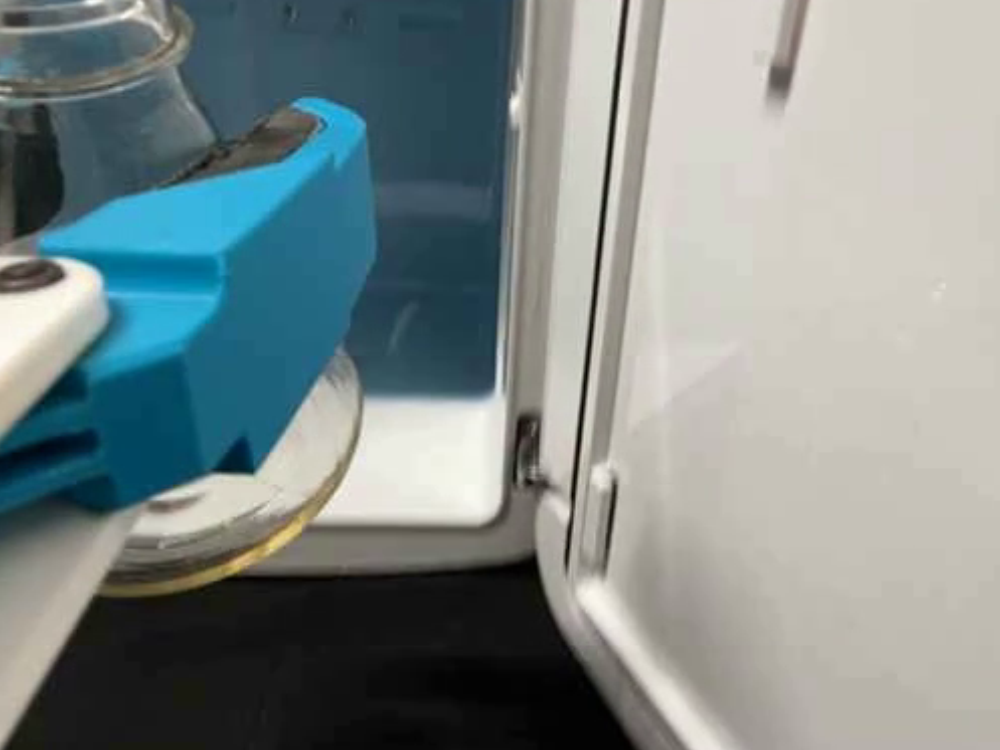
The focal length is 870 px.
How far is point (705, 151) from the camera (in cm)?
22.3
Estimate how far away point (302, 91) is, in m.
0.477
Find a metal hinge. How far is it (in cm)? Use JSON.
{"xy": [530, 477], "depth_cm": 32.7}
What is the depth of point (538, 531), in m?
0.335
